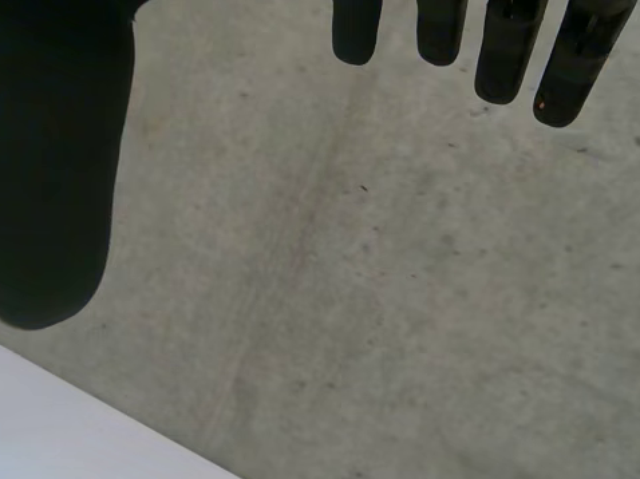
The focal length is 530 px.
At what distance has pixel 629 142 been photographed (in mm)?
615

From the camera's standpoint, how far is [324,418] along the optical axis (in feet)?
2.270

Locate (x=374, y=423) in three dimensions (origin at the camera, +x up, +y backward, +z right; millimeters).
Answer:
(-237, -675, 70)

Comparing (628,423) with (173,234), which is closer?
(628,423)

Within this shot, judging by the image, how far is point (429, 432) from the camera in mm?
656

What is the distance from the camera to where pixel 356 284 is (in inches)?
27.23

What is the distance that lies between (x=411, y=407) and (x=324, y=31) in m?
0.514

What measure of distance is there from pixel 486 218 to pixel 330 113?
250mm

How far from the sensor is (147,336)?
0.766 m

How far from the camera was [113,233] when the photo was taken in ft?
2.604

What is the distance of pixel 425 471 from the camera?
0.655 metres

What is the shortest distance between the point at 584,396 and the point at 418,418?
200 mm

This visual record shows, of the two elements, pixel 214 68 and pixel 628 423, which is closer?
pixel 628 423

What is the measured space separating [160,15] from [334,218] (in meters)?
0.410

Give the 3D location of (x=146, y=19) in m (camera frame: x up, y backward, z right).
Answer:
(0.331, -0.799, -0.260)

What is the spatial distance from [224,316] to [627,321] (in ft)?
1.677

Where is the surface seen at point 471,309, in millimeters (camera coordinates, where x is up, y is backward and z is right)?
(-88, -652, 189)

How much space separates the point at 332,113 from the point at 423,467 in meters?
0.475

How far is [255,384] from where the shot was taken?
720 millimetres

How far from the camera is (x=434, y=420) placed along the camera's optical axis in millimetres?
656
